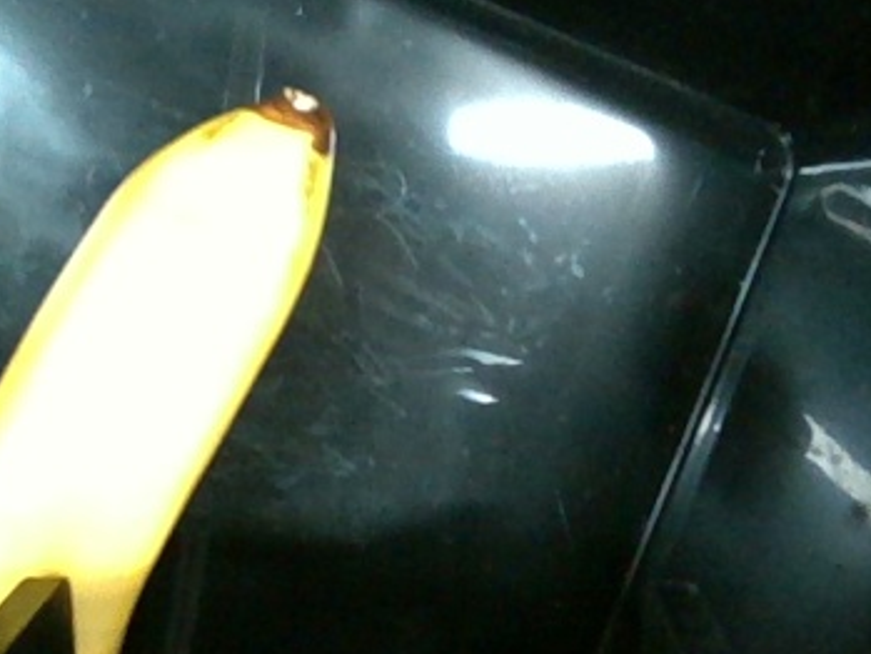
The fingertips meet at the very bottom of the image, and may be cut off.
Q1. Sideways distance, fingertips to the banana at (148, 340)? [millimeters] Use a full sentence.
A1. In the left-right direction, the banana at (148, 340) is displaced from the claw by 31 millimeters left.

